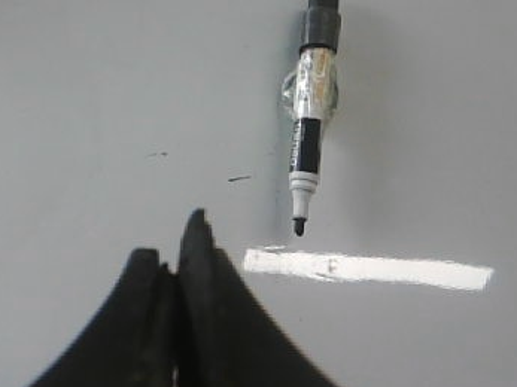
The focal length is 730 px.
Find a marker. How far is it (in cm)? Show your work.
Location: (315, 94)
Opposite edges: (284, 106), (336, 108)
Span in the image = √((336 − 284)² + (108 − 106)²) = 52 px
Actual span ≈ 2.7 cm
Distance from the camera = focal length × actual span ÷ span in the image = 730 × 2.7 ÷ 52 = 37.9 cm
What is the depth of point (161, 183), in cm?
38.1
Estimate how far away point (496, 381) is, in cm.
35.3
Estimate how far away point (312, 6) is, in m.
0.39
